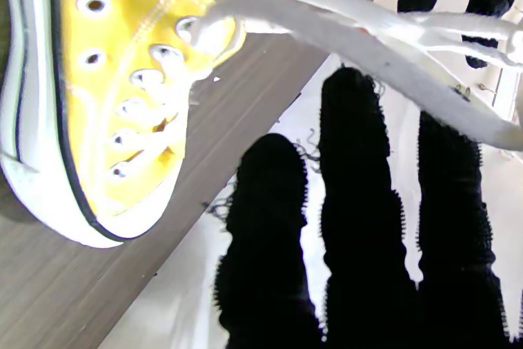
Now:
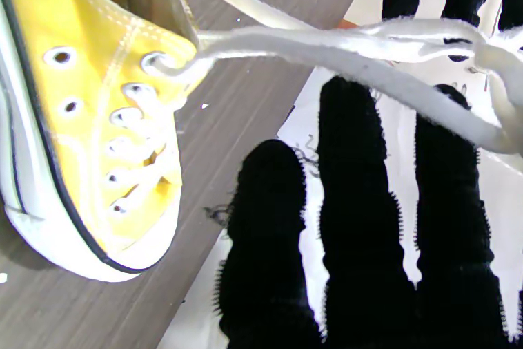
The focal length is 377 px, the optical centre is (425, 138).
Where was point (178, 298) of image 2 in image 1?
[151, 271]
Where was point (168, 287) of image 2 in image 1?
[144, 259]
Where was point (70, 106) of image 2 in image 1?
[92, 58]
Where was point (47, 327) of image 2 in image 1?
[15, 284]
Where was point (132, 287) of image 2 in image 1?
[109, 253]
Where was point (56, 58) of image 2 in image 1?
[90, 5]
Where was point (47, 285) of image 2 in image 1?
[24, 240]
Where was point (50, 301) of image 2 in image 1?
[24, 257]
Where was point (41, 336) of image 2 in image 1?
[7, 293]
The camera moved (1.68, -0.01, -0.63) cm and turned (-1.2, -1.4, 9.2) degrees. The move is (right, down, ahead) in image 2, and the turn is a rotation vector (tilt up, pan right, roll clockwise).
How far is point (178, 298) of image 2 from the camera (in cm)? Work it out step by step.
In image 1: (151, 271)
Lens distortion: small
Without the rotation = (151, 271) rotated by (1.2, 1.4, -9.2) degrees = (190, 300)
Disparity in x = 190 − 178 = 12 px
Pixels from centre = 190 − 425 = -235 px
Depth = (focal length × move right − pixels from centre × move ahead) ÷ disparity = (377 × 1.68 − (-235) × (-0.63)) ÷ 12 = (633.36 − 148.05) ÷ 12 = 485.31 ÷ 12 = 40.4 cm
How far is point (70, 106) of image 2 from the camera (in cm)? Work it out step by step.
In image 1: (92, 58)
Lens distortion: too large to triangulate
Depth ≈ 14.0 cm
